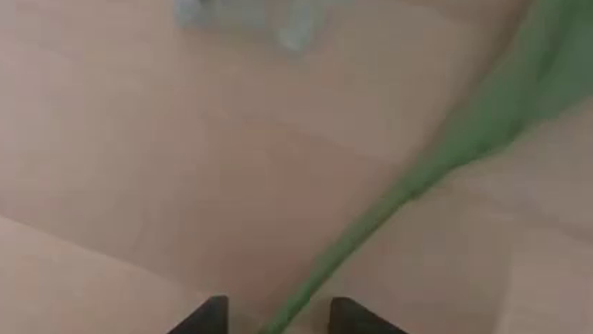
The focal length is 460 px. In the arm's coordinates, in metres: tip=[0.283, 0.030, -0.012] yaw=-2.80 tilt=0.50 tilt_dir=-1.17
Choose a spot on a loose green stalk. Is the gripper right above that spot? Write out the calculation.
Loose green stalk: pixel (384, 215)
Where the gripper would land: (283, 311)
Offset right in the picture ≈ 0.025 m
Offset up in the picture ≈ 0.023 m
Picture right, in the arm's axes = (cos(yaw), sin(yaw)) = (cos(-2.80), sin(-2.80)) = (-0.942, -0.335)
Picture up, in the arm's axes = (-sin(yaw), cos(yaw)) = (0.335, -0.942)
Move = offset right × picture right + offset up × picture up = 0.025 × (-0.942, -0.335) + 0.023 × (0.335, -0.942) = (-0.016, -0.030) m
Goal = tip + move = (0.283, 0.030) + (-0.016, -0.030) = (0.267, 0.000) m
Length of the move = √((-0.016)² + (-0.030)²) = 0.034 m
Lined up (within 0.02 m)? 0.034 ≥ 0.02, so no
